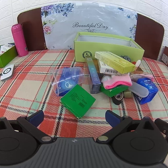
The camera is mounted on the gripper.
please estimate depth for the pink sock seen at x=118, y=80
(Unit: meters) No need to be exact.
0.20

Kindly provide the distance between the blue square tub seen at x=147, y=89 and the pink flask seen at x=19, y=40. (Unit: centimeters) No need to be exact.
58

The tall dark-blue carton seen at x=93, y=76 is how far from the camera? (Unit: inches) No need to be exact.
10

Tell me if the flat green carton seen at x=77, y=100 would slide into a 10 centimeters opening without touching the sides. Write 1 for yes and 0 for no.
1

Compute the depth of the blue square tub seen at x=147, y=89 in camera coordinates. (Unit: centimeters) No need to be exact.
18

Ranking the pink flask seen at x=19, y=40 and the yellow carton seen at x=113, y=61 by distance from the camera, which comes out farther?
pink flask

